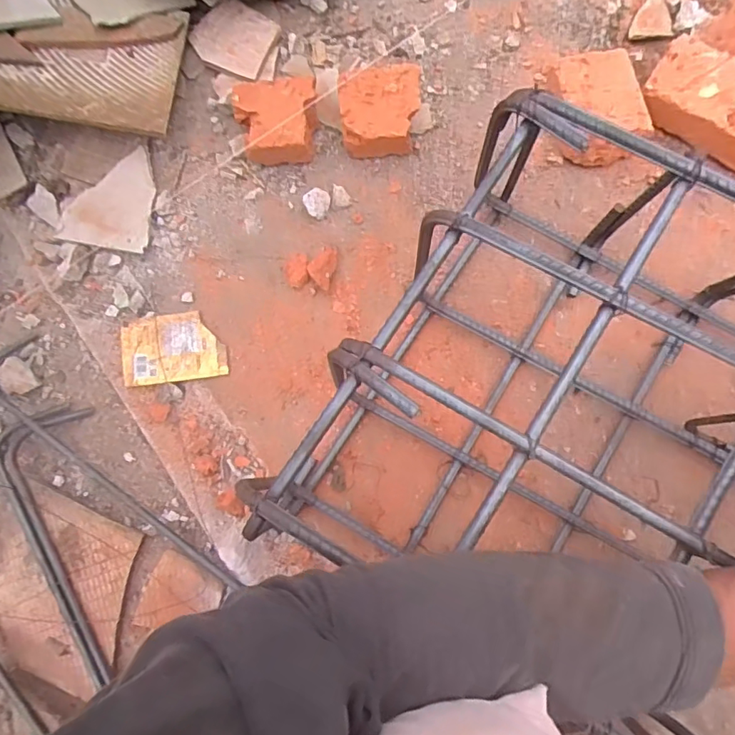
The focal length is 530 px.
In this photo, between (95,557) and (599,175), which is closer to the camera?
(95,557)

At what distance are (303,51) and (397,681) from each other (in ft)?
2.068

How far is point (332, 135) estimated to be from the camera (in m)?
0.591

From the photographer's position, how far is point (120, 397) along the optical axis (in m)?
0.539

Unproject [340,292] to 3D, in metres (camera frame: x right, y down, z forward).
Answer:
(-0.028, -0.079, 0.561)

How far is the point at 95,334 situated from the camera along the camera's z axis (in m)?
0.557

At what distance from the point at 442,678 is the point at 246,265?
0.453 meters

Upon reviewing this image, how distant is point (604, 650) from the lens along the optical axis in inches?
9.45

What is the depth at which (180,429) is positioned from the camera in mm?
540

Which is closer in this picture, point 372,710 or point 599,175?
point 372,710

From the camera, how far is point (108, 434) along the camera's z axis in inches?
21.02

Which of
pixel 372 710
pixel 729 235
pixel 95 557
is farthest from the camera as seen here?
pixel 729 235

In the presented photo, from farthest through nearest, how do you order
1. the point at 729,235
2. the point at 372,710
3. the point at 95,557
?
the point at 729,235 > the point at 95,557 > the point at 372,710

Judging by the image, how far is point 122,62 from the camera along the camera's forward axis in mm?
552

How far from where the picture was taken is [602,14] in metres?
0.611

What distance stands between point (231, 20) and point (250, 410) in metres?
0.436

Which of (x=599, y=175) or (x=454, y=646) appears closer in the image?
(x=454, y=646)

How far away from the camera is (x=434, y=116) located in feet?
1.956

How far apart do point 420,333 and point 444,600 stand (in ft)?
1.135

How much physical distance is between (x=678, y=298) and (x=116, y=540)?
601 mm

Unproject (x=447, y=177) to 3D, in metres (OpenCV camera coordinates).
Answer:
(0.087, -0.209, 0.586)

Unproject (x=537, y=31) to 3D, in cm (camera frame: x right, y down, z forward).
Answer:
(19.5, -38.5, 61.2)

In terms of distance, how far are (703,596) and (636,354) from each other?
0.341m
